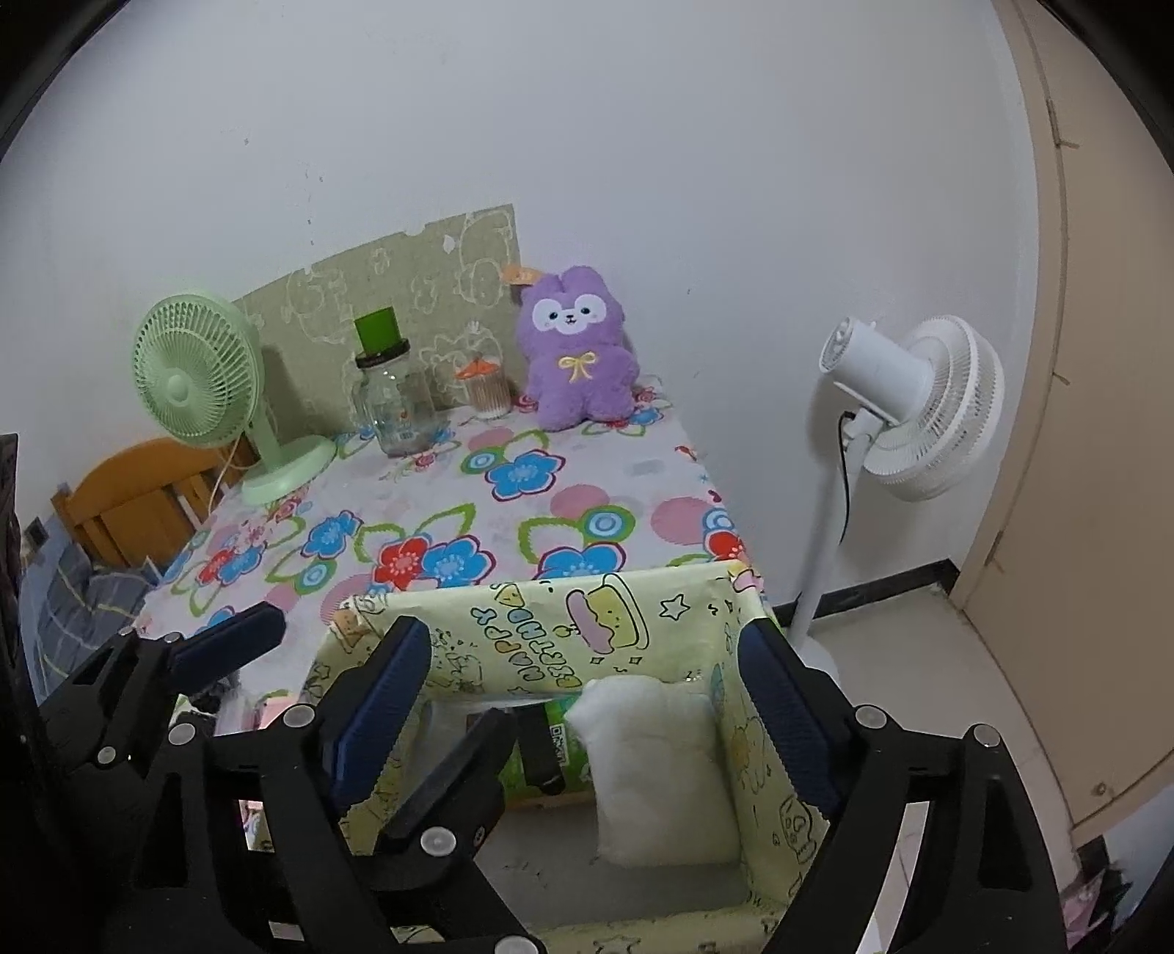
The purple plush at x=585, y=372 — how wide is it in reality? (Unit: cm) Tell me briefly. The real-world width of the purple plush at x=585, y=372 is close to 12.0 centimeters.
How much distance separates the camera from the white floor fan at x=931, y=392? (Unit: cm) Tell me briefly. The depth of the white floor fan at x=931, y=392 is 46.0 centimeters.
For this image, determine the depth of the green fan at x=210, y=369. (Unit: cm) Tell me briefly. The range from the camera to the green fan at x=210, y=369 is 37.4 centimeters.
